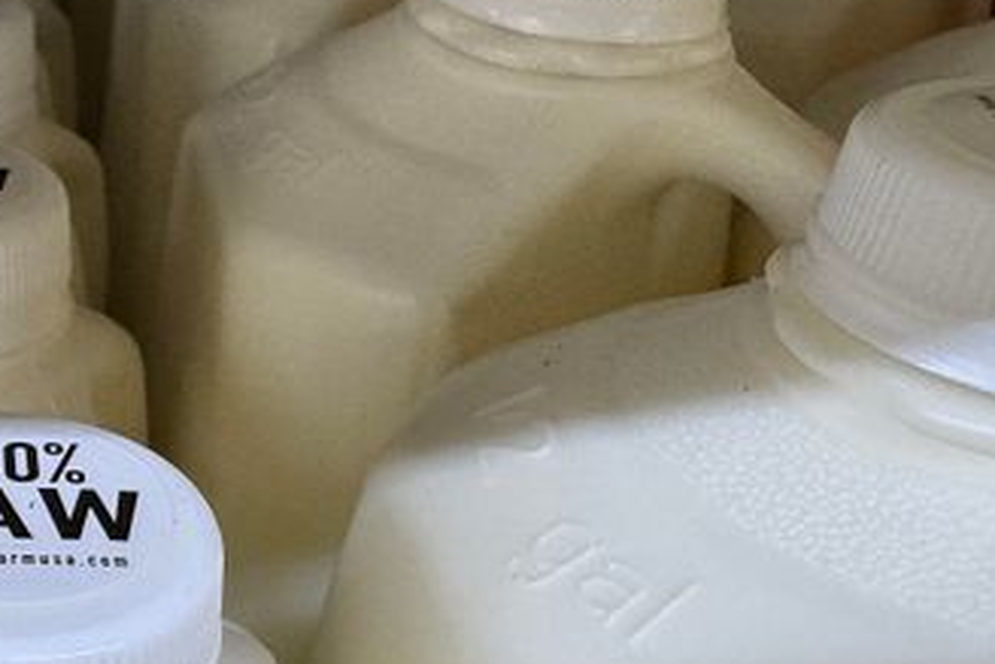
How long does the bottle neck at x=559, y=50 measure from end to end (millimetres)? I'd say 42 mm.
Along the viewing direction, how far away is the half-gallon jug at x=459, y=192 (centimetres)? Approximately 40.2 cm.
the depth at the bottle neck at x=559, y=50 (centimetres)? It's about 40.4 cm away.
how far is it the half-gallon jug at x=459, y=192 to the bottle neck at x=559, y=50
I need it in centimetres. Roughly 2.3 cm.
